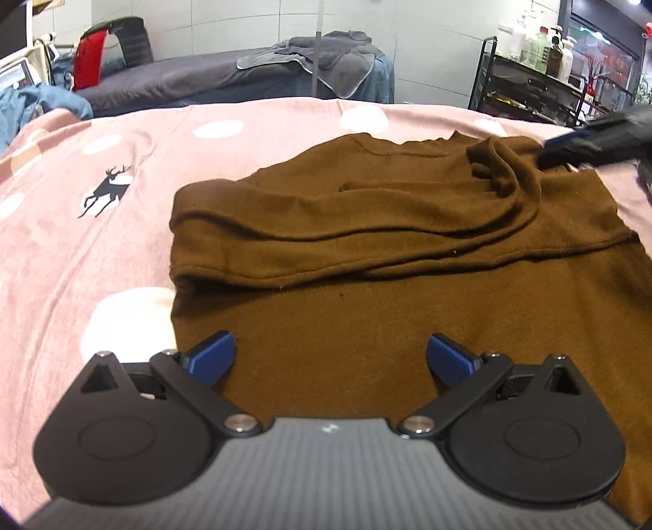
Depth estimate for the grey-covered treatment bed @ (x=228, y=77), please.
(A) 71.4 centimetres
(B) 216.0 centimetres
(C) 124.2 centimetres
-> (A)
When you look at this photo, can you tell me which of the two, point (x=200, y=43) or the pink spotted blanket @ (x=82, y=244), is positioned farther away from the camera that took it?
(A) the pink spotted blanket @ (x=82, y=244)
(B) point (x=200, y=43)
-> (B)
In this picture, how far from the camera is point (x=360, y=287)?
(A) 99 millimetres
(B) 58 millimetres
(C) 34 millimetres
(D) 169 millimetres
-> (D)
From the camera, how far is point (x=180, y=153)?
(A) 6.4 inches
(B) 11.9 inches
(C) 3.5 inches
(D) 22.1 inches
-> (B)
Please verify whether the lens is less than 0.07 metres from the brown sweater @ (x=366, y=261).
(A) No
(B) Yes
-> (A)
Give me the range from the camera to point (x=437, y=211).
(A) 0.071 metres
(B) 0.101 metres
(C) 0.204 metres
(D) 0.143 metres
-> (C)
